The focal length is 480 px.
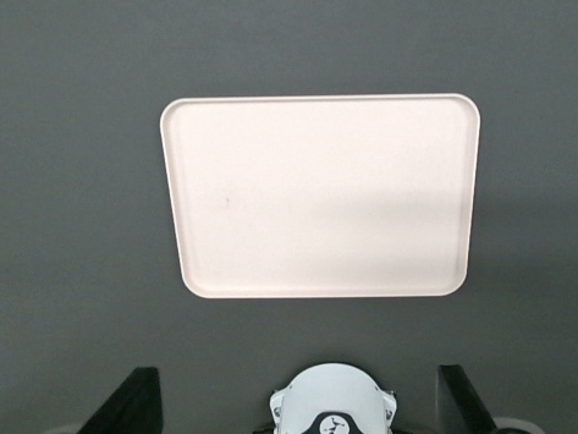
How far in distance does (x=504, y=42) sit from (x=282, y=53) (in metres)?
0.24

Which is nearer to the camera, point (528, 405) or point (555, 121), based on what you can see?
point (555, 121)

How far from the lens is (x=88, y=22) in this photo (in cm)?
54.3

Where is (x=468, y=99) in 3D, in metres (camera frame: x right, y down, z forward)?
(0.204, -0.133, 0.520)

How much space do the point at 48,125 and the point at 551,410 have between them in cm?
77.2

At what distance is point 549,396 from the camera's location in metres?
0.65

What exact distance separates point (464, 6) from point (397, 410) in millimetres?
542

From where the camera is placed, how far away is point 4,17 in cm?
54.4

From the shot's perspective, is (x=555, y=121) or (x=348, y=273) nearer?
(x=555, y=121)

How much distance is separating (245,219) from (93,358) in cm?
31.0

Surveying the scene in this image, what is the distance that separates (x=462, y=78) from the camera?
1.693 ft

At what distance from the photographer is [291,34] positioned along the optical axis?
1.719 feet

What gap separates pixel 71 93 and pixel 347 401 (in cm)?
49.4

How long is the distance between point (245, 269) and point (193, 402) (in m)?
0.23

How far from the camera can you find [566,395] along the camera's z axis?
0.64 metres

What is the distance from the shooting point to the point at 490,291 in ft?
1.97

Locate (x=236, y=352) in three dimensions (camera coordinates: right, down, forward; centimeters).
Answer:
(-7.2, 18.9, 66.9)

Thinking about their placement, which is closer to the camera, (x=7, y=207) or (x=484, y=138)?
(x=484, y=138)

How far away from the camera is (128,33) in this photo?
1.783 ft

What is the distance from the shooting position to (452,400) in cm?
12.2

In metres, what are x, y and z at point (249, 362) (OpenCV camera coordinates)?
(-0.054, 0.204, 0.673)
